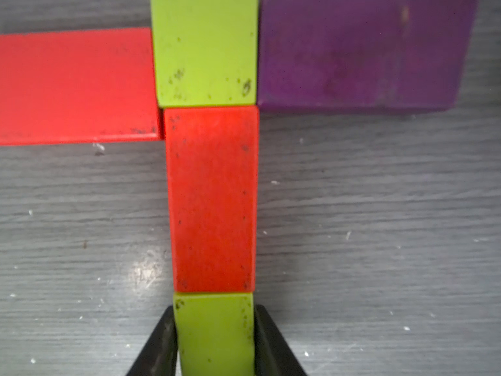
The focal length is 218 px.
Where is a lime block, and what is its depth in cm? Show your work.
Location: (212, 318)
Edges: (177, 338), (253, 338)
Size in the image = 253 − 177 = 76 px
Physical size ≈ 2.7 cm
Distance from the camera = focal length × physical size ÷ size in the image = 218 × 2.7 ÷ 76 = 7.7 cm
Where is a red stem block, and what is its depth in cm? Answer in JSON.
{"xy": [211, 198], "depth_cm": 6.7}
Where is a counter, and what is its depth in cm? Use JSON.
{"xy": [53, 230], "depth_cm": 9.0}
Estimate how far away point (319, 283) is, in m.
0.090
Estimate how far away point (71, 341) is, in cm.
10.1
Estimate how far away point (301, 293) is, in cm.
9.1
